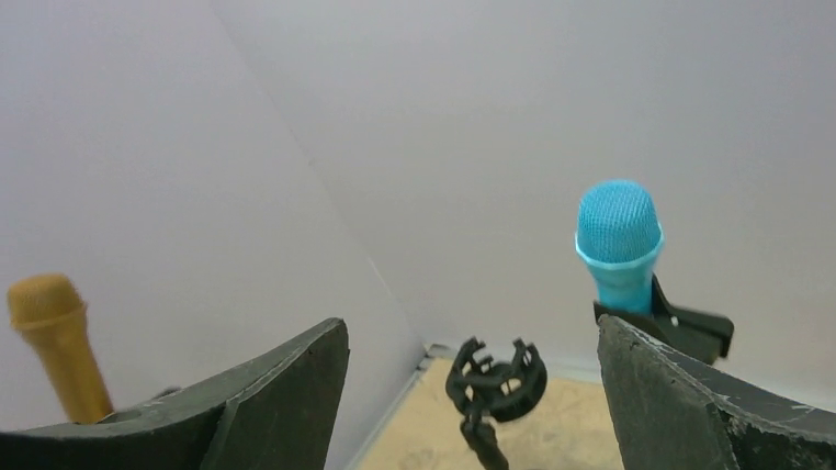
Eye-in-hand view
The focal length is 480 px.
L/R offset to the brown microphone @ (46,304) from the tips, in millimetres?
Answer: 341 millimetres to the left to line up with the brown microphone @ (46,304).
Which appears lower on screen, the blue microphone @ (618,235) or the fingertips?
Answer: In the camera image, the fingertips appear lower than the blue microphone @ (618,235).
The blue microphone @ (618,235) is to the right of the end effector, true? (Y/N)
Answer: Y
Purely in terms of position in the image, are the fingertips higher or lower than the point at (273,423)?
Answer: In the image, the fingertips appear higher than the point at (273,423).
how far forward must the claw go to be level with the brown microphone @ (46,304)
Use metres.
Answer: Still 0.157 metres.
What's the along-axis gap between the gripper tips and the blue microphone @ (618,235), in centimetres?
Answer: Estimated 10.6 centimetres.
